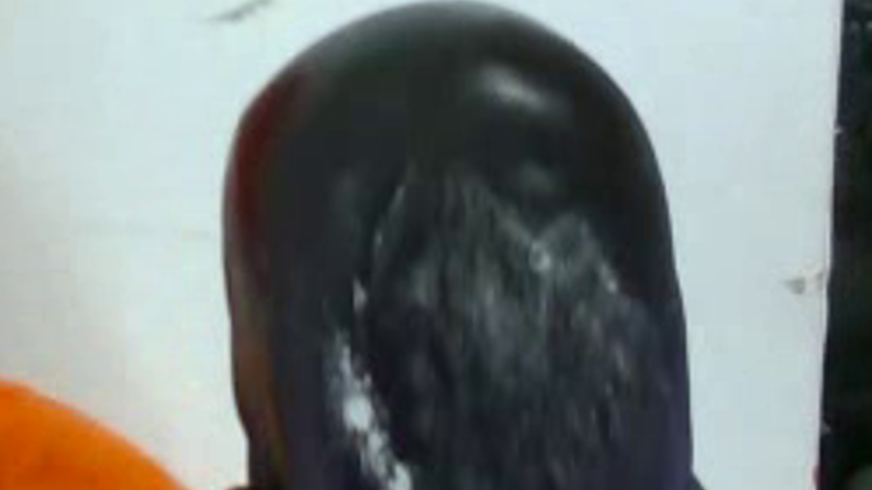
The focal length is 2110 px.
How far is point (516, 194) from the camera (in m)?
0.17
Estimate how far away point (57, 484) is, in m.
0.29
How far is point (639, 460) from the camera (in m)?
0.17
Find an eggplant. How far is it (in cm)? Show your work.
Position in the image: (457, 320)
Edge pixels: (253, 486), (689, 452)
Apparent size = sqrt((689 - 253)**2 + (486 - 452)**2) = 437 px
True size ~ 3.6 cm
Distance = focal length * true size / apparent size = 2110 * 3.6 / 437 = 17.4 cm
